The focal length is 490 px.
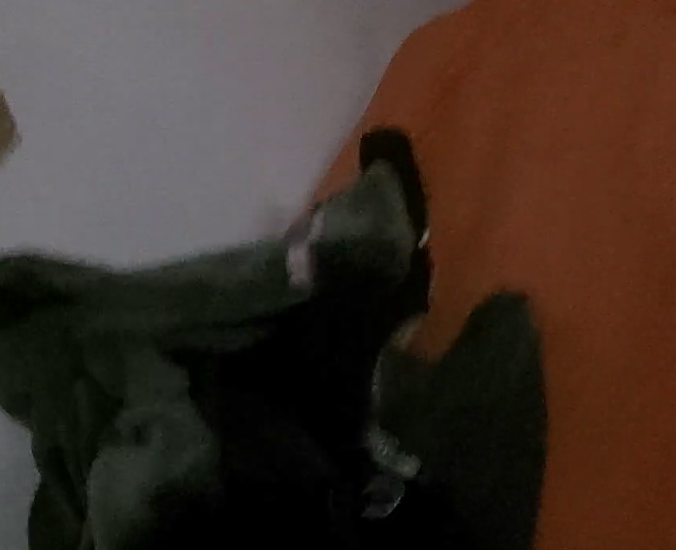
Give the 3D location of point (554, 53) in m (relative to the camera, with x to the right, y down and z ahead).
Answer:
(0.250, -0.271, 0.498)

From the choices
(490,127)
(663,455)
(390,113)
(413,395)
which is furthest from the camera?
(390,113)

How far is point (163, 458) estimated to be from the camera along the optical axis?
0.769 feet

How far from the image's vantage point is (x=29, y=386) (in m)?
0.31

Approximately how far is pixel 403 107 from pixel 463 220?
1.058 feet

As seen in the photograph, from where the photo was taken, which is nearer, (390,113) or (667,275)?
(667,275)

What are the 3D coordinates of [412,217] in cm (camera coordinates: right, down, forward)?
(5.9, -4.7, 39.3)

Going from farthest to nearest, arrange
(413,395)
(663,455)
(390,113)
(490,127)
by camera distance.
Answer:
(390,113)
(490,127)
(413,395)
(663,455)

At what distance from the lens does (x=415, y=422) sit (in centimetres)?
23.3

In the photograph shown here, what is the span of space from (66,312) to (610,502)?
34.5 centimetres

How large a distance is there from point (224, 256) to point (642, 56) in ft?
1.46

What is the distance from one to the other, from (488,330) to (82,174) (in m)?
0.49

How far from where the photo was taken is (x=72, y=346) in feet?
0.99

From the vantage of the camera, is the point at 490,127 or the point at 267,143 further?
the point at 267,143

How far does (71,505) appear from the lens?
11.62 inches

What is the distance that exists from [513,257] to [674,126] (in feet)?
0.60

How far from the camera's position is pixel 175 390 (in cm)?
28.1

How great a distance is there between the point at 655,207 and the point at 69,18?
680 millimetres

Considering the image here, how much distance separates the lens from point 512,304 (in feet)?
0.90

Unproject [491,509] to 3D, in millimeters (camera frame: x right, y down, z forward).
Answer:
(69, 101, 191)

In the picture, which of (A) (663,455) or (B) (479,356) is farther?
(B) (479,356)

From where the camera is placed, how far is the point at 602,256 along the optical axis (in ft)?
0.91

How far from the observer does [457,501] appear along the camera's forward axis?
0.20 meters
